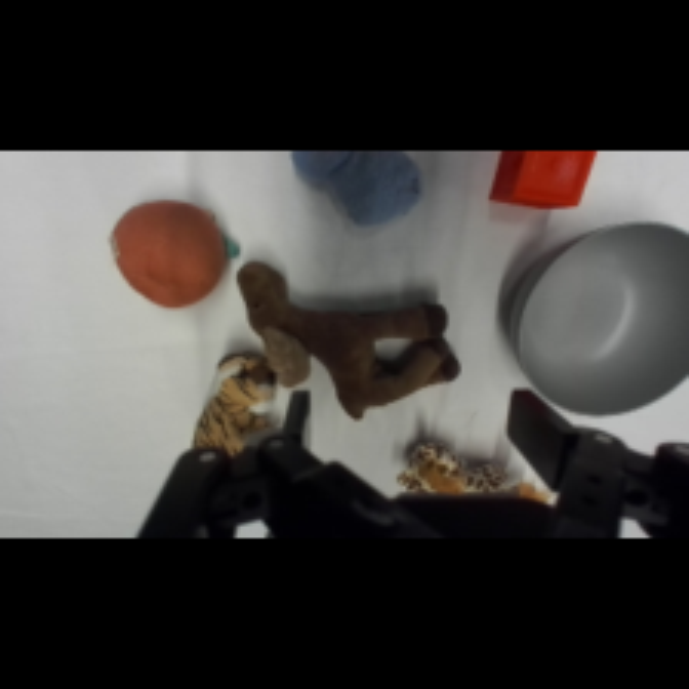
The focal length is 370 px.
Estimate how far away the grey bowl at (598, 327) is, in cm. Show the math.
Actual size ~ 17.6 cm
Edges: (598, 232), (598, 413)
Size in the image = 413 - 232 = 181 px
Depth = focal length * actual size / size in the image = 370 * 17.6 / 181 = 36.0 cm
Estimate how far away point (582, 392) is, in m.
0.383
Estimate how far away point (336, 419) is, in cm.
42.7
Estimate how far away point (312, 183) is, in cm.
34.9
